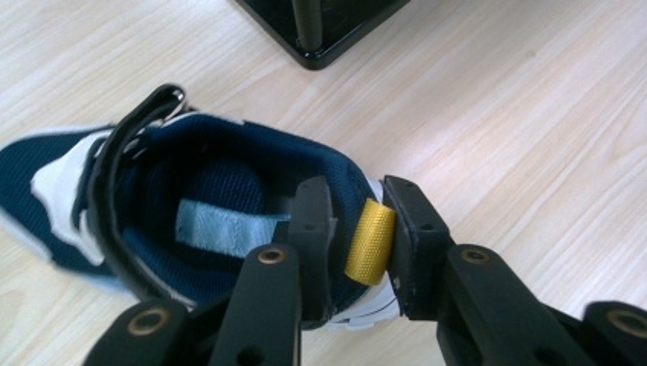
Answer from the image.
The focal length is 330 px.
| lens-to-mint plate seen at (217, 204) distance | no mint plate in this image |
| the wooden table seen at (536, 138) camera range | 20.5 cm |
